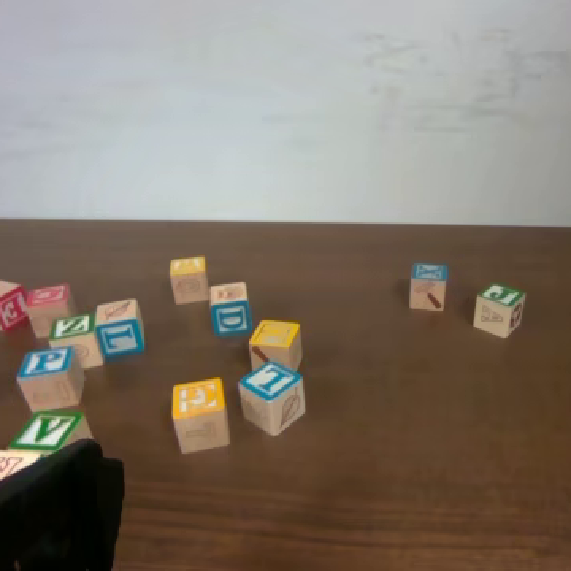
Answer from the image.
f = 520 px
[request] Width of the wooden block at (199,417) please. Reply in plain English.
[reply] The estimated width of the wooden block at (199,417) is 1.2 inches.
